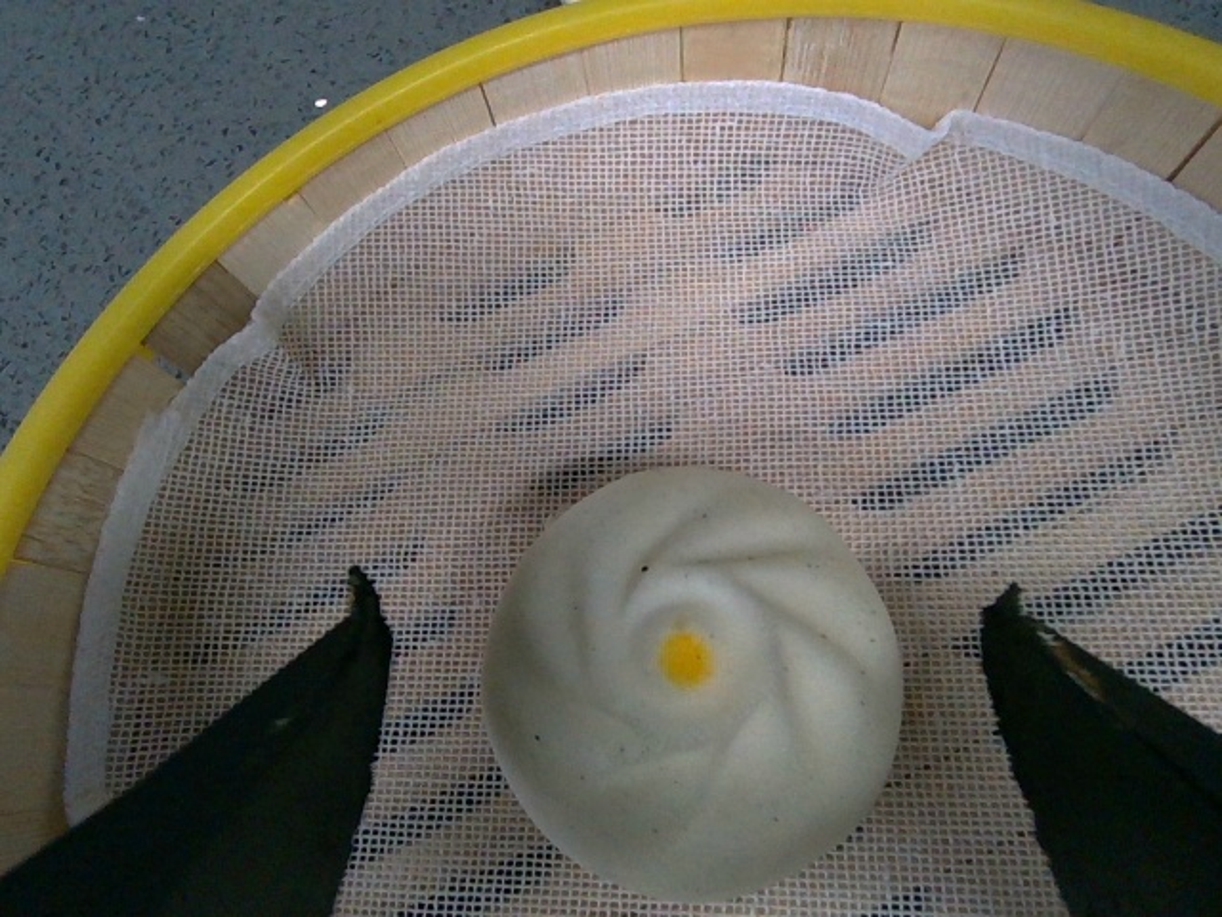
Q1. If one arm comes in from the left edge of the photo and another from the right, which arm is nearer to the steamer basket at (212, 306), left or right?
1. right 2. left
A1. 2

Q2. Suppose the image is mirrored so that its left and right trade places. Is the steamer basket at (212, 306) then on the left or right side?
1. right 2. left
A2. 1

